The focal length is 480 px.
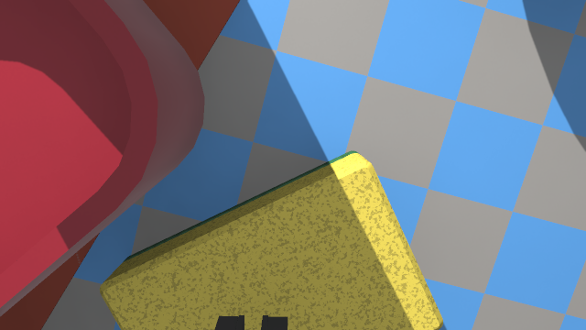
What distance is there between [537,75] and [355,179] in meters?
0.09

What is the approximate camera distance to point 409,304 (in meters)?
0.16

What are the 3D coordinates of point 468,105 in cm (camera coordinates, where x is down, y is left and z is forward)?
(-2.2, -6.6, 18.0)

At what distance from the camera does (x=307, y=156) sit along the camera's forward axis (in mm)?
182

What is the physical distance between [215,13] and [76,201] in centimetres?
8.7

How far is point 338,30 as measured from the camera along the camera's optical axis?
0.17 metres

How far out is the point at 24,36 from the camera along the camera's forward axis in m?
0.17

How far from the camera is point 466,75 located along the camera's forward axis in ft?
0.59

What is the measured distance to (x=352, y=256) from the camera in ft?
0.52

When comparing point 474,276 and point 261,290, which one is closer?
point 261,290

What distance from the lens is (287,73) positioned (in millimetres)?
177

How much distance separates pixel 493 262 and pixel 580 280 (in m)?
0.04

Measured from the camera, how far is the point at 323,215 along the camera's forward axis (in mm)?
156

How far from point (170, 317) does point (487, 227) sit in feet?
0.41

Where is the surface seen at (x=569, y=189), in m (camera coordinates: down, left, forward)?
(0.009, -0.108, 0.186)
